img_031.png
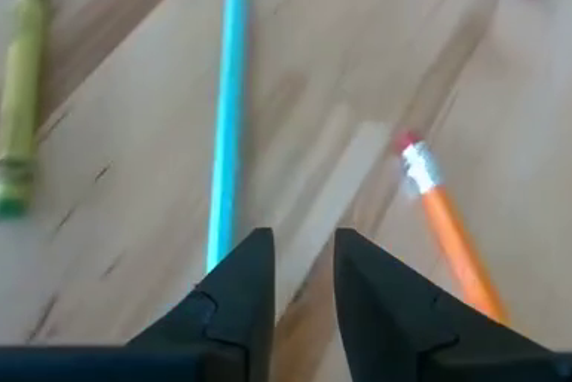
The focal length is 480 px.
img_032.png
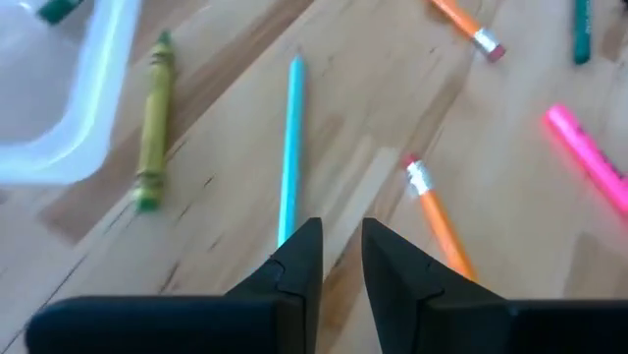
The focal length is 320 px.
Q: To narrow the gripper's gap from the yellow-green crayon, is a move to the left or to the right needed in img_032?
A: left
